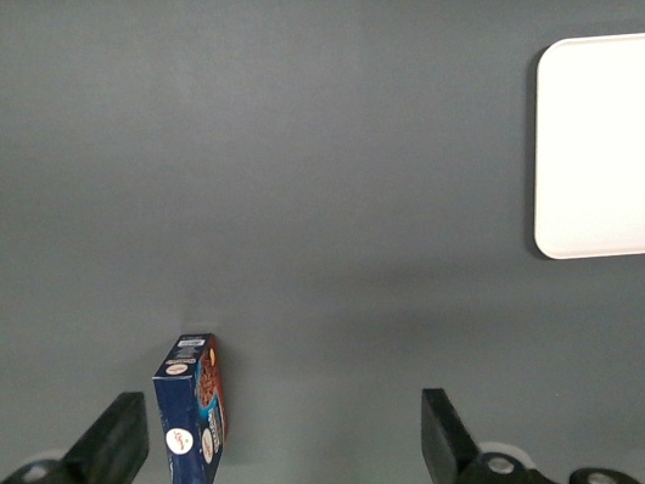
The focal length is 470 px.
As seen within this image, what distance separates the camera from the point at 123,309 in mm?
592

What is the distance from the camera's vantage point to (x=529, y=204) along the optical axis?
56.7 centimetres

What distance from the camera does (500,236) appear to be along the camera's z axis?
576mm

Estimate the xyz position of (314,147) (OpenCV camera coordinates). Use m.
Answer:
(-0.010, -0.109, 0.545)

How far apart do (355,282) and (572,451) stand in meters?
0.389

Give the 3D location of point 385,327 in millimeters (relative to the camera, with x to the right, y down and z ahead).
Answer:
(79, 109, 602)

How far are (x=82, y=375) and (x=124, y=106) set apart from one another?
350mm

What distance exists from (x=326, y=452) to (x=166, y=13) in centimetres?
58.3

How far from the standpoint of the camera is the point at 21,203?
0.556 meters

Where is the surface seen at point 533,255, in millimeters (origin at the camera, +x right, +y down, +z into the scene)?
(259, 17, 583)

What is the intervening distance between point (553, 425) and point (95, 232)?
0.645 m

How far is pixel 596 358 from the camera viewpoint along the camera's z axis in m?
0.618

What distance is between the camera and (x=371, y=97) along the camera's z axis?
0.534 meters

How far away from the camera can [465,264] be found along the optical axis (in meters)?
0.583

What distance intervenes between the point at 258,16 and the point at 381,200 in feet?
0.808

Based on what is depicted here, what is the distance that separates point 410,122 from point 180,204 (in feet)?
0.940

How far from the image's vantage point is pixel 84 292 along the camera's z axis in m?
0.586

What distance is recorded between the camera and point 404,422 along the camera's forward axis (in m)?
0.637
